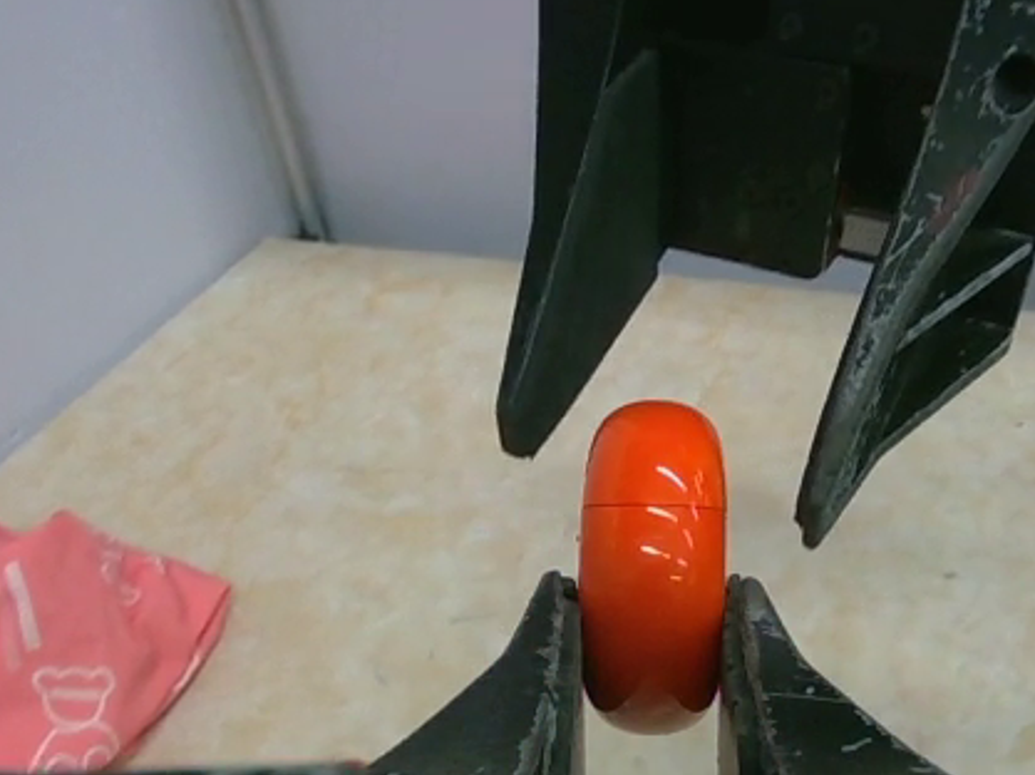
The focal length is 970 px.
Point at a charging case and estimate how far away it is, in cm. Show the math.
Position in the image: (649, 547)
Edge pixels: (641, 731), (663, 402)
Size in pixels = √((663 − 641)² + (731 − 402)²) = 330 px
Real size ≈ 4.5 cm
Depth = focal length × real size / size in pixels = 970 × 4.5 / 330 = 13.2 cm
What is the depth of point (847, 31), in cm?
18.2
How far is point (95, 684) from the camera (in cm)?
44.5
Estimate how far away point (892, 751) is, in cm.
8.5
